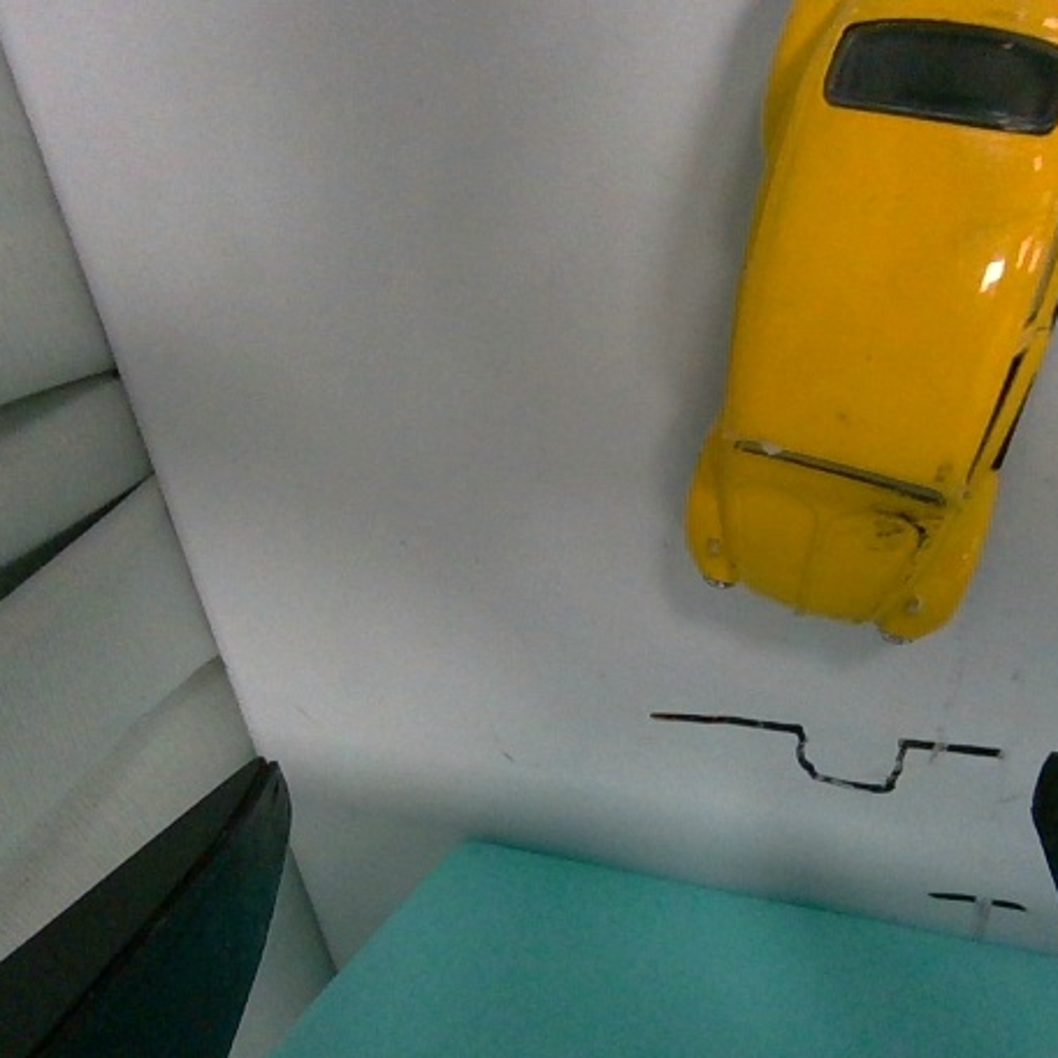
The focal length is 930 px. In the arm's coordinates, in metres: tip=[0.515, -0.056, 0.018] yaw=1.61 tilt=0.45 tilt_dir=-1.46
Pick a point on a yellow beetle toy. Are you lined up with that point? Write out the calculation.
Yellow beetle toy: at (912, 305)
Going straight down, the gripper lands at: (772, 543)
Gap right in the image ≈ 0.014 m
Gap up in the image ≈ 0.042 m
Image right, in the arm's axes = (cos(yaw), sin(yaw)) = (cos(1.61), sin(1.61)) = (-0.039, 0.999)
Image up, in the arm's axes = (-sin(yaw), cos(yaw)) = (-0.999, -0.039)
Move = gap right × image right + gap up × image up = 0.014 × (-0.039, 0.999) + 0.042 × (-0.999, -0.039) = (-0.043, 0.012) m
Goal = tip + move = (0.515, -0.056) + (-0.043, 0.012) = (0.472, -0.044) m
Length of the move = √((-0.043)² + 0.012²) = 0.045 m
Lined up (within 0.02 m)? 0.045 ≥ 0.02, so no
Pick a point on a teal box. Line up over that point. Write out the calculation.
Teal box: at (680, 987)
Going straight down, the gripper lands at: (772, 543)
Gap right in the image ≈ -0.002 m
Gap up in the image ≈ -0.105 m
Image right, in the arm's axes = (cos(yaw), sin(yaw)) = (cos(1.61), sin(1.61)) = (-0.039, 0.999)
Image up, in the arm's axes = (-sin(yaw), cos(yaw)) = (-0.999, -0.039)
Move = gap right × image right + gap up × image up = -0.002 × (-0.039, 0.999) + (-0.105) × (-0.999, -0.039) = (0.105, 0.002) m
Goal = tip + move = (0.515, -0.056) + (0.105, 0.002) = (0.620, -0.054) m
Length of the move = √(0.105² + 0.002²) = 0.105 m
Lined up to begin with (within 0.02 m)? 0.105 ≥ 0.02, so no
